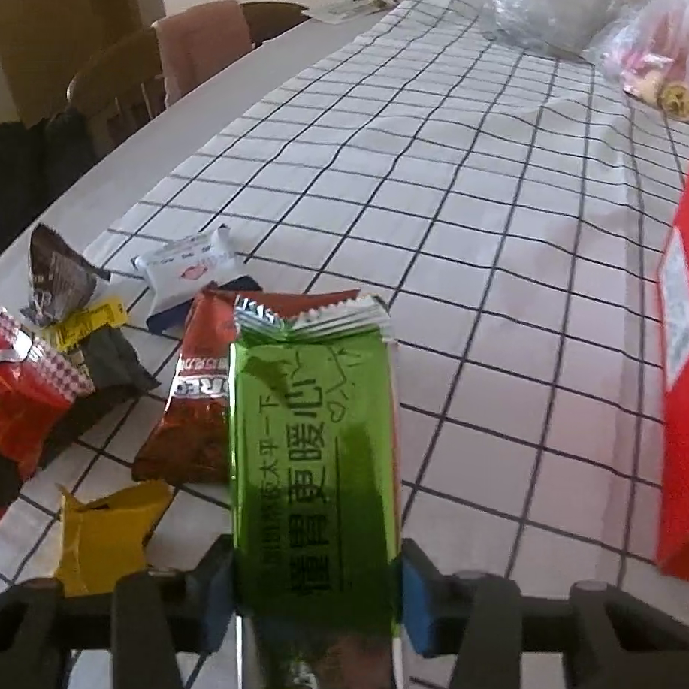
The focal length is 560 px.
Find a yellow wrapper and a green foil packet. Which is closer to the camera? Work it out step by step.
Yellow wrapper: at (107, 532), depth ≈ 20.2 cm
Green foil packet: at (312, 383), depth ≈ 13.5 cm
Comparison: 13.5 < 20.2
Closer to the camera: green foil packet
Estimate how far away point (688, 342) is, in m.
0.224
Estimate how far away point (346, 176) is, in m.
0.384
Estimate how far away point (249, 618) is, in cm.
12.4
